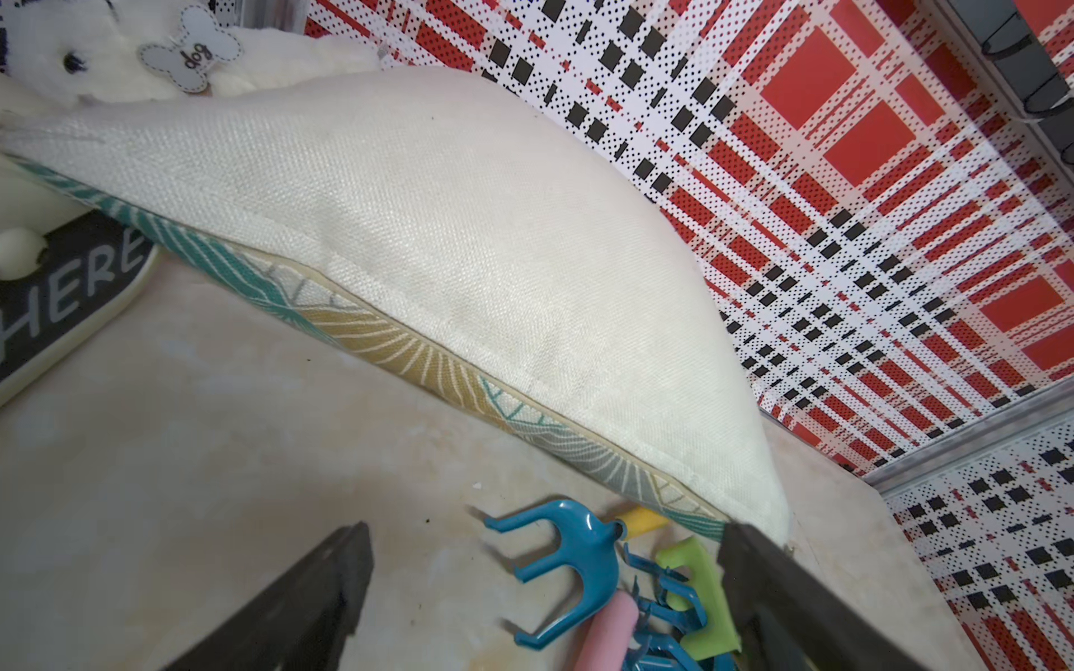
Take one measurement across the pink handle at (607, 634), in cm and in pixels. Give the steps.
Physical span ≈ 2.7 cm
Edge pixels: (590, 627), (629, 643)
Apparent span = √((629 − 590)² + (643 − 627)²) = 42 px
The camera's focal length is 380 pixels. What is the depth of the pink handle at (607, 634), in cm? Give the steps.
Depth = focal length × physical span ÷ apparent span = 380 × 2.7 ÷ 42 = 24.4 cm
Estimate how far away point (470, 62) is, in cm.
44.9
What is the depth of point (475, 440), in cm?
29.2
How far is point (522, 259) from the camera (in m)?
0.197
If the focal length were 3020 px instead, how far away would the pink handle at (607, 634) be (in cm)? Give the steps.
Depth = focal length × physical span ÷ apparent span = 3020 × 2.7 ÷ 42 = 194.1 cm
